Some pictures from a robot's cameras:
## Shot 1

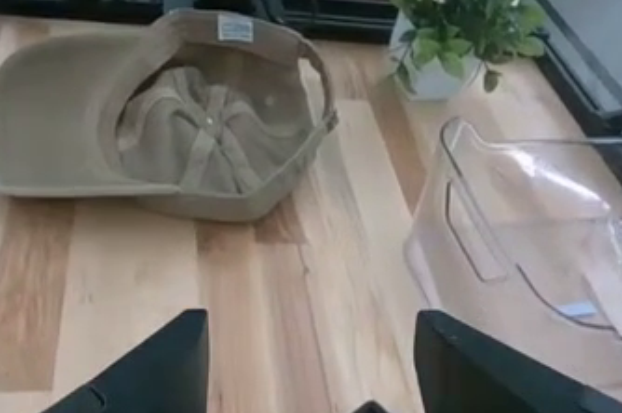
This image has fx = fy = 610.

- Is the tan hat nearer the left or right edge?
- Left
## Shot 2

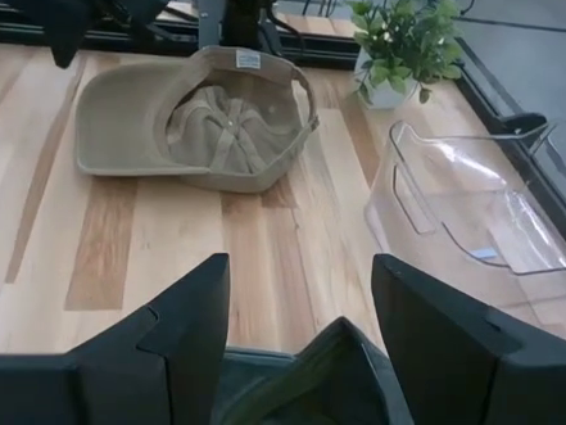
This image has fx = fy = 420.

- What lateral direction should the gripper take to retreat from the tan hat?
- Right
